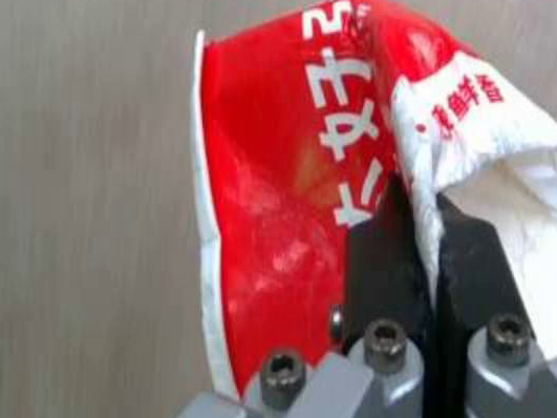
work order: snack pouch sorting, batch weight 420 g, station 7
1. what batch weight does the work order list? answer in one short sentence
the batch weight listed is 420 g.
2. How much deeper does the spot at pixel column 57, row 307 sit in the image than the spot at pixel column 360, row 87? Give it in millimetres. Just the number.
107
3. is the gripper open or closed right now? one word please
closed
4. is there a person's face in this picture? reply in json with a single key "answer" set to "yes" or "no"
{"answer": "no"}
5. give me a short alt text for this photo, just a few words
black gripper jaws at a crinkled wrapper
